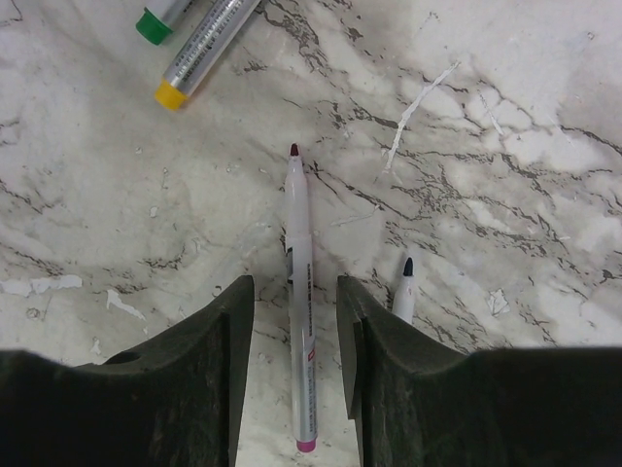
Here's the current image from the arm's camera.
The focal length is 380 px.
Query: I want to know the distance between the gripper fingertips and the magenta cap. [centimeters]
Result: 7.7 centimetres
